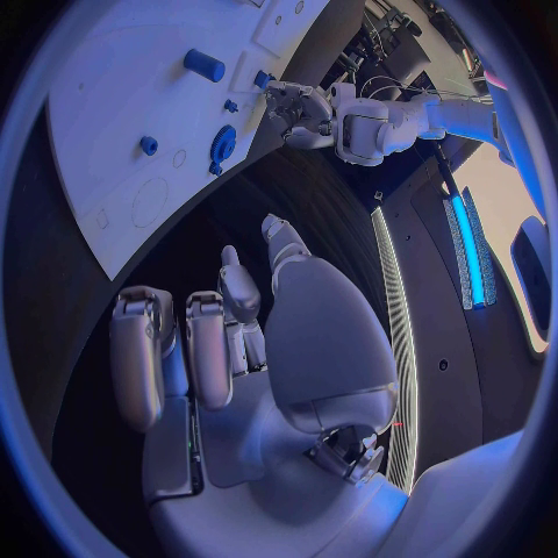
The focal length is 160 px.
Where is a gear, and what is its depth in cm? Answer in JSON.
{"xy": [222, 144], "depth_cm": 22.2}
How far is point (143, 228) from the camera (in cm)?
17.6
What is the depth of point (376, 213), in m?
2.72
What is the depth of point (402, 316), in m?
1.43
